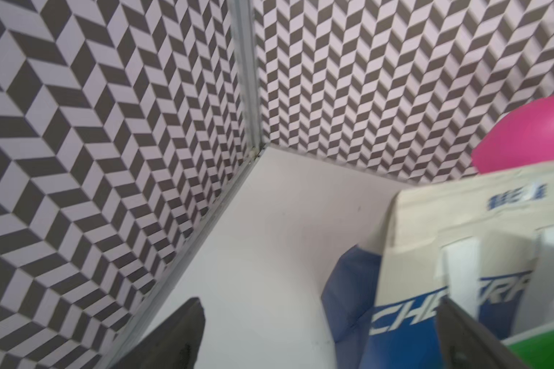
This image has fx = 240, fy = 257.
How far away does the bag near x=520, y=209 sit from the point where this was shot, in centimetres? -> 16.6 centimeters
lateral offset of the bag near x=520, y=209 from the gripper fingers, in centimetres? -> 14.4 centimeters right
